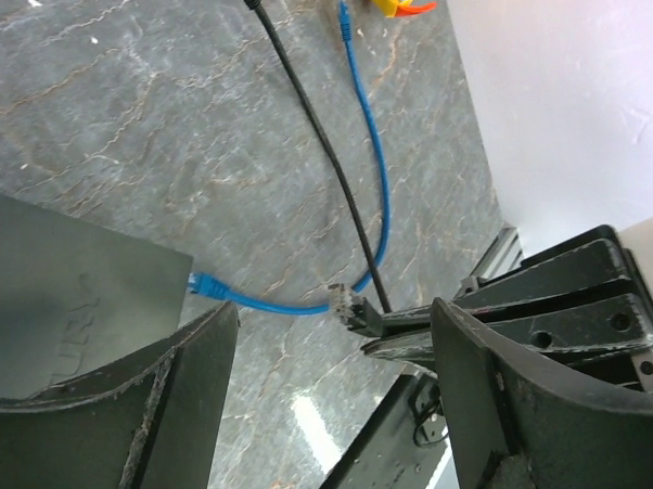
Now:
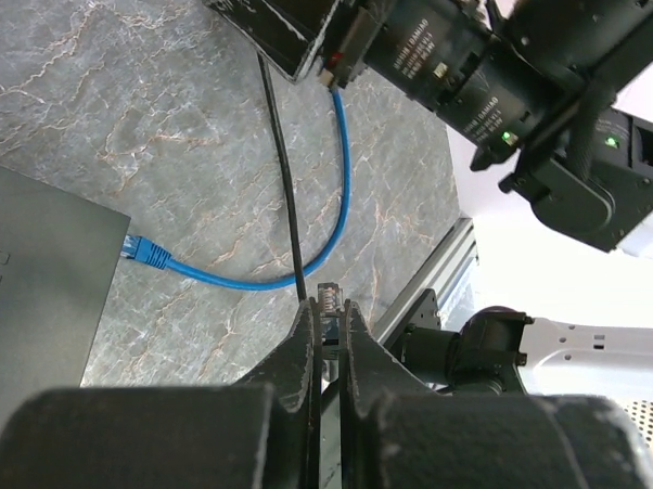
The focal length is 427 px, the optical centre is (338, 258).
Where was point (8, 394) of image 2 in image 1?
hidden
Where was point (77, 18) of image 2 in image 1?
[142, 88]
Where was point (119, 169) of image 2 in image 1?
[181, 214]
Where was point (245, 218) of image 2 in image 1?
[293, 247]
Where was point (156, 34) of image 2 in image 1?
[206, 91]
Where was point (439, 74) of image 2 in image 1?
moved
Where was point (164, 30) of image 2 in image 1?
[213, 87]
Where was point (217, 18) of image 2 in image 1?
[258, 69]
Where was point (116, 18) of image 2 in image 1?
[173, 83]
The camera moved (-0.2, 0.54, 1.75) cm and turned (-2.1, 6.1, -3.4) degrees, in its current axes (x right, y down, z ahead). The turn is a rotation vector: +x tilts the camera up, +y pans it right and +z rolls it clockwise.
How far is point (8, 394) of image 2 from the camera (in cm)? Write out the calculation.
Same point in image 1: hidden, so can't triangulate
Estimated depth: about 17.6 cm
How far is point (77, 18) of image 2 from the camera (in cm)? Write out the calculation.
Same point in image 1: (142, 88)
Lens distortion: small
Corrected for the turn = (142, 88) rotated by (2.1, -6.1, 3.4) degrees = (92, 46)
Disparity in y = 46 - 18 = 28 px
Pixels from centre = 46 - 258 = -212 px
Depth = (focal length * move down - pixels from centre * move ahead) / disparity = (427 * 0.54 - (-212) * 1.75) / 28 = (230.58 - (-371)) / 28 = 601.58 / 28 = 21.5 cm
